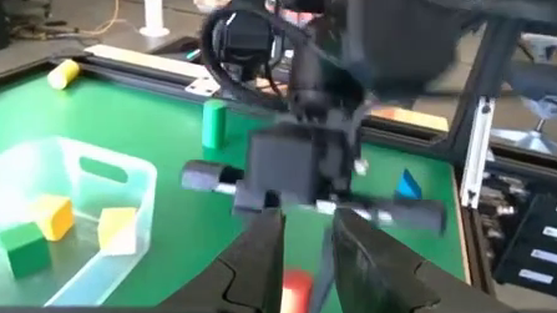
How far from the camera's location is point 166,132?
0.581 m

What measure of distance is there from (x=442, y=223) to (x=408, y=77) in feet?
0.301

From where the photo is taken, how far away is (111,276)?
32.7 cm

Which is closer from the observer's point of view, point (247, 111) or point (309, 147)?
point (309, 147)

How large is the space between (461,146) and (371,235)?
0.549 meters

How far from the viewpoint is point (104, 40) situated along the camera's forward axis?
3623 mm

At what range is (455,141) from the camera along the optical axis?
0.583 metres

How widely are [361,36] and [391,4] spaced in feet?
0.073

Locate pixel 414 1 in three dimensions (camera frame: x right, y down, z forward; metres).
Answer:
(0.067, -0.076, 0.200)

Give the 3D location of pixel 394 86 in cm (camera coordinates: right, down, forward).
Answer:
(5.9, -3.5, 20.5)

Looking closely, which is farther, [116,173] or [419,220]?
[116,173]

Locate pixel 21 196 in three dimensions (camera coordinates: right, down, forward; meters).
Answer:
(-0.243, 0.038, 0.377)

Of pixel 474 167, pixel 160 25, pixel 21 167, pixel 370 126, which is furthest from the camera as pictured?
pixel 160 25

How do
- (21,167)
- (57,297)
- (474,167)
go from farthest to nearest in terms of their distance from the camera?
(474,167), (21,167), (57,297)

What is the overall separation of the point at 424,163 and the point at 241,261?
21.85 inches

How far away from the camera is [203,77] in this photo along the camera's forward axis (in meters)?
0.731

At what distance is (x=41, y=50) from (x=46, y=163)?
3.465 metres

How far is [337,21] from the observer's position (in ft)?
0.686

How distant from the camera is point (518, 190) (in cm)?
58.9

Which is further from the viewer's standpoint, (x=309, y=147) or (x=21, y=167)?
(x=21, y=167)

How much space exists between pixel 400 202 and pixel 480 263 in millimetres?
233

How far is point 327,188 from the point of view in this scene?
9.64 inches

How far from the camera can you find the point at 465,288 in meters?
0.065
